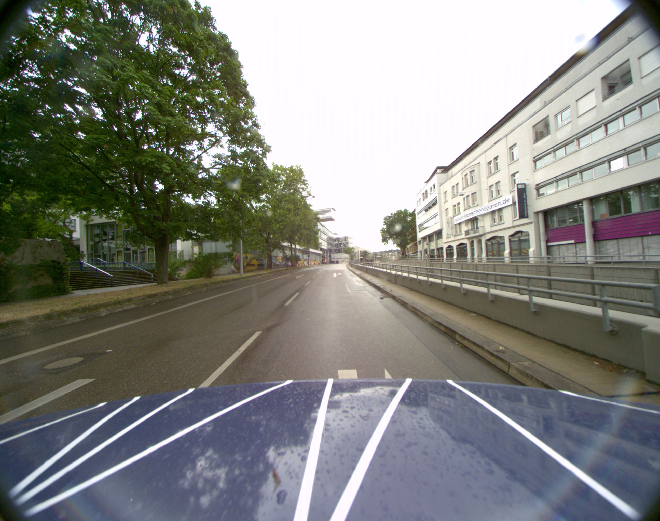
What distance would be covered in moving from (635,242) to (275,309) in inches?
1087

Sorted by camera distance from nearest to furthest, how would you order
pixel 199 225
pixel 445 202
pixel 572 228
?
pixel 199 225
pixel 572 228
pixel 445 202

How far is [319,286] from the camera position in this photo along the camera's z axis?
1433 cm

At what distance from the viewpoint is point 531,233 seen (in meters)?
26.2

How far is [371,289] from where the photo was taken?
12.5 metres

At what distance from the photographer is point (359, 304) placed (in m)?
8.50

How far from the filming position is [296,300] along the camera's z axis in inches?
389

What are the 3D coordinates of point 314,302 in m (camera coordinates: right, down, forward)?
(-0.66, 1.56, 9.25)

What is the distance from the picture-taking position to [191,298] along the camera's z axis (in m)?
11.4

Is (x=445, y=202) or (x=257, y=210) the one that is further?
(x=445, y=202)

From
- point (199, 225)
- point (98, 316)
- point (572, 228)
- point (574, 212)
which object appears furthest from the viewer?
point (574, 212)

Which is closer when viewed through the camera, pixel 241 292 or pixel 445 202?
pixel 241 292

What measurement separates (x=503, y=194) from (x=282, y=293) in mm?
32476

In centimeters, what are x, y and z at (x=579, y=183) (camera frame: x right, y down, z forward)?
(2234, -719, 2086)

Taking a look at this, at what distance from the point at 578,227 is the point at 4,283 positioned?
42019 mm

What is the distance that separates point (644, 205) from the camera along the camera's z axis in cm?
1767

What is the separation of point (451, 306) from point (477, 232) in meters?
36.3

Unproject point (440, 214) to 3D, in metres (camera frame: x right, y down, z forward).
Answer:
(21.84, -9.81, 46.34)

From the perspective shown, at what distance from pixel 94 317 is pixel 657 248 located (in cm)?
3268

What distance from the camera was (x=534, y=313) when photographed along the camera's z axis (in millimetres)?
3650

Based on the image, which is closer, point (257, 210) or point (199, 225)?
point (199, 225)

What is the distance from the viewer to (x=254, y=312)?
7.84 metres

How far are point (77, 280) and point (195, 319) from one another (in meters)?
19.6
